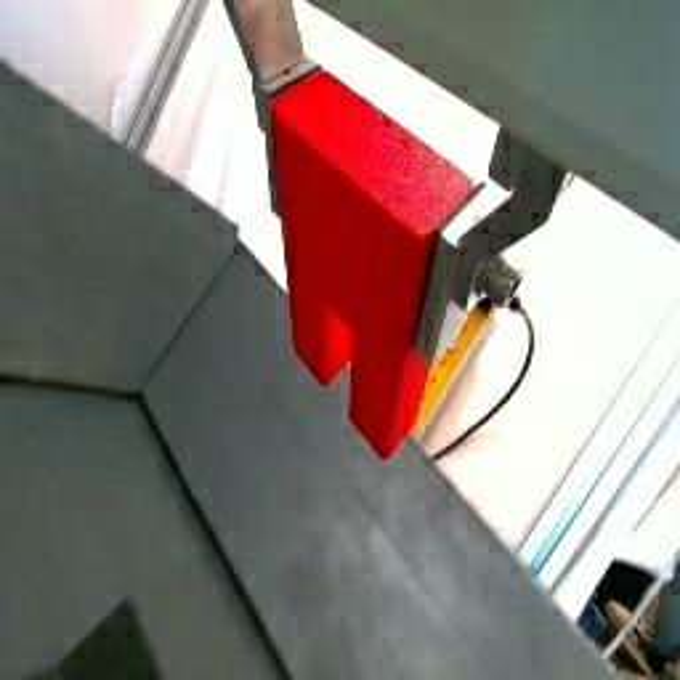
Prompt: Tell me which of the point at (622, 102) and the point at (51, 596) sits nearer to the lens.
Response: The point at (622, 102).

Prompt: distance camera the point at (418, 22)
Response: About 0.072 meters.

Prompt: Tell me the distance between the point at (580, 519) and the point at (418, 22).
Response: About 0.441 meters.

Prompt: Depth-wise, how much farther is the point at (476, 447) than the point at (580, 519)?
Response: About 0.096 meters.

Prompt: The point at (564, 330) — depth?
Response: About 0.481 meters.

